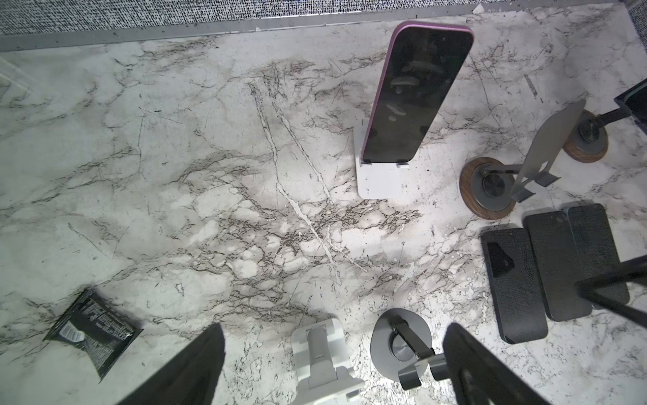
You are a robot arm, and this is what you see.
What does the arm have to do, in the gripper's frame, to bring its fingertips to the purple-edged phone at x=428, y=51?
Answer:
0.083 m right / 0.112 m up / 0.165 m forward
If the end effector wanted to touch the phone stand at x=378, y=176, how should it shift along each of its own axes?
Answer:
0.070 m right / 0.022 m down / 0.252 m forward
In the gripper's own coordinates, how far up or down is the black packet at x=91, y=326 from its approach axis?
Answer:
0.131 m down
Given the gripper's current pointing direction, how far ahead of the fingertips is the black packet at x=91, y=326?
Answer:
0.108 m
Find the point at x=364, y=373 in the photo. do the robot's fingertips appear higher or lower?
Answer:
higher
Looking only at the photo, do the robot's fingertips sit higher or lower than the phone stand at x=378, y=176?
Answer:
lower
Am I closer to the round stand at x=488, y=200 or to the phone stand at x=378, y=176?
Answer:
the phone stand
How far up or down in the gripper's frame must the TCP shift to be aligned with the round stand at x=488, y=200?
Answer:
0.056 m down
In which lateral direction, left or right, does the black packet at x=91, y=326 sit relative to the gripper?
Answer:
left
